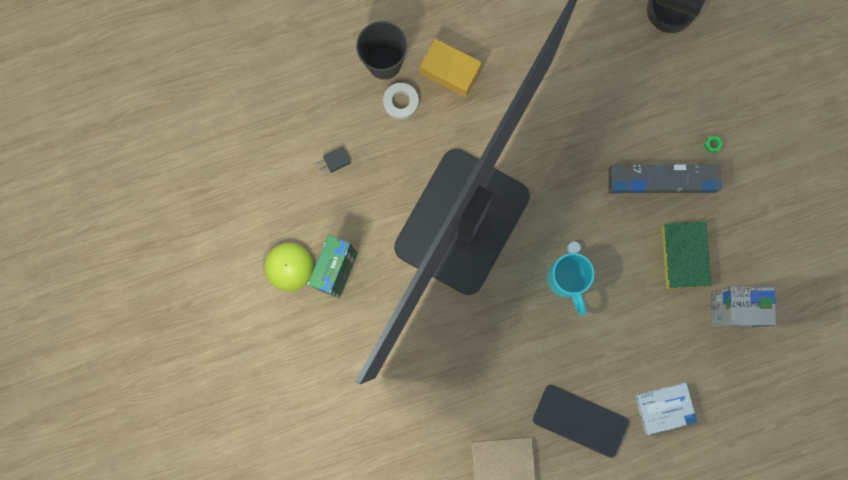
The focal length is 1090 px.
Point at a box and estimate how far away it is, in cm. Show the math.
Position in the image: (743, 307)
Edge pixels: (743, 287), (743, 327)
Apparent size = 327 − 287 = 40 px
Actual size ≈ 6.4 cm
Distance = focal length × actual size ÷ apparent size = 1090 × 6.4 ÷ 40 = 174.4 cm
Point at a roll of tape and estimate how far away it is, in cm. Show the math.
Position in the image: (396, 91)
Edge pixels: (401, 83), (401, 119)
Apparent size = 119 − 83 = 36 px
Actual size ≈ 6.4 cm
Distance = focal length × actual size ÷ apparent size = 1090 × 6.4 ÷ 36 = 193.8 cm
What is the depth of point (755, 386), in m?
1.87
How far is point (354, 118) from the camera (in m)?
1.92
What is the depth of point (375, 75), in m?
1.90
